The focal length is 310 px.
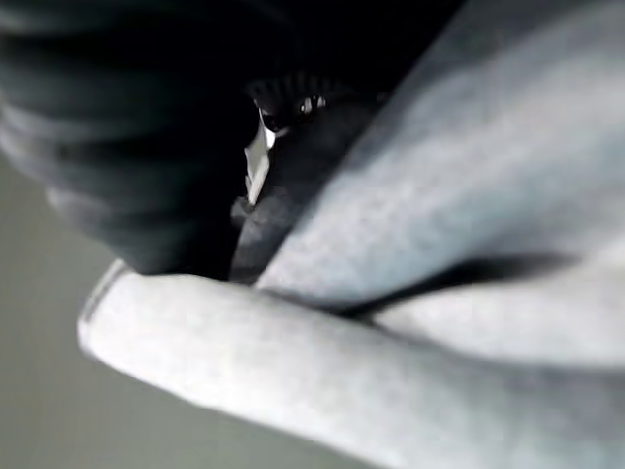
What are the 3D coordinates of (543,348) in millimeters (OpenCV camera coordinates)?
(52, 26, 71)

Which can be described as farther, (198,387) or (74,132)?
(198,387)

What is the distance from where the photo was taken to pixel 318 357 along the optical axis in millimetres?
78

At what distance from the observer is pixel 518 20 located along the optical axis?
6.4 centimetres

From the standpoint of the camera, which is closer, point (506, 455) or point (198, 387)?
point (506, 455)

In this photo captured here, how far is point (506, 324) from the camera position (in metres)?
0.075

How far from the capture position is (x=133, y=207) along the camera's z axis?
7.0cm

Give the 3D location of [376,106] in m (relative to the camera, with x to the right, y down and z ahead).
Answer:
(0.019, -0.038, 0.097)

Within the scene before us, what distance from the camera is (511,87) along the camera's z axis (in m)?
0.065

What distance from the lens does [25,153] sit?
0.063 metres

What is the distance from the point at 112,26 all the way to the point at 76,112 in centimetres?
1.7

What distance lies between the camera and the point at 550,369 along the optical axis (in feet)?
0.228

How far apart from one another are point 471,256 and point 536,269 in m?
0.015

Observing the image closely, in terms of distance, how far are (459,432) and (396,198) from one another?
0.176 ft

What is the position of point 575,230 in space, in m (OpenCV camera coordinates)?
(0.058, -0.001, 0.072)

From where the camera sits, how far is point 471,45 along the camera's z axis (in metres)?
0.069

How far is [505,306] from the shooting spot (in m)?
0.077

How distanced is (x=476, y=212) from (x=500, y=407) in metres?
0.042

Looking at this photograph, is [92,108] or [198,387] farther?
[198,387]

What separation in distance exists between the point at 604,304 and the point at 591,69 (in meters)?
0.047

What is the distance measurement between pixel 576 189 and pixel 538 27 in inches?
1.26
